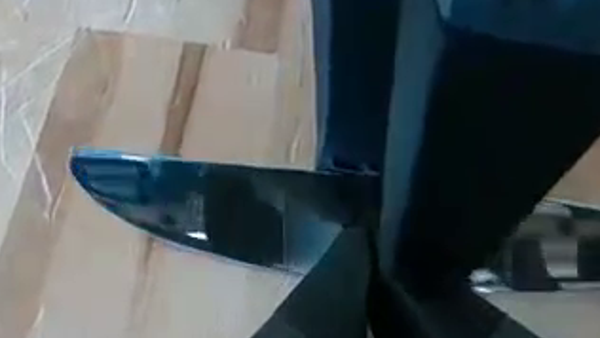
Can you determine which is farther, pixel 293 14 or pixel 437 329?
pixel 293 14

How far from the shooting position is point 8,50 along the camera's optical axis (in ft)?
0.411

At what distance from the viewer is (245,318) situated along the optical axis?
0.106 metres

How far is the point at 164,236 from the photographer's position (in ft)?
0.364

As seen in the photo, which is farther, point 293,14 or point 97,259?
point 293,14

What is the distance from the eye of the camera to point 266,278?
109mm

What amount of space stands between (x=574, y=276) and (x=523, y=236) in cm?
1.1

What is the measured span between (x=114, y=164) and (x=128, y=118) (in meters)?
0.011

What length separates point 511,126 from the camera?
0.204 feet

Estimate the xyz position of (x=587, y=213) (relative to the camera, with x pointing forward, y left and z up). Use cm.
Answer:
(11.4, -5.4, -0.8)

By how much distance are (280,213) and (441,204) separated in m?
0.041

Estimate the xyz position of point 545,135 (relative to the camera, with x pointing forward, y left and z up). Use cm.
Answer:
(6.2, -2.5, 0.3)

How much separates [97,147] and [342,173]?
47 millimetres

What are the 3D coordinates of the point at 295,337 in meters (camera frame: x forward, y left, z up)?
(0.069, 0.001, -0.019)

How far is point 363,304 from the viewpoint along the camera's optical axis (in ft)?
0.260

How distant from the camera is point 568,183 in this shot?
4.73 inches

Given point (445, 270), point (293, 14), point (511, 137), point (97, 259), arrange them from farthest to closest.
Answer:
point (293, 14) → point (97, 259) → point (445, 270) → point (511, 137)

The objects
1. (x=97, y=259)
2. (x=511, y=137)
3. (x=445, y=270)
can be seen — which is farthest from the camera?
(x=97, y=259)

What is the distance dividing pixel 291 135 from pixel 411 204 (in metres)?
0.050

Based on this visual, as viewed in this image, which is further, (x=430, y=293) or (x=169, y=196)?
(x=169, y=196)

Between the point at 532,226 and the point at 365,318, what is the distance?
5.1 cm

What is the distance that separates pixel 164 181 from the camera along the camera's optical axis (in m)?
0.112

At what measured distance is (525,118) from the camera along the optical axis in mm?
61
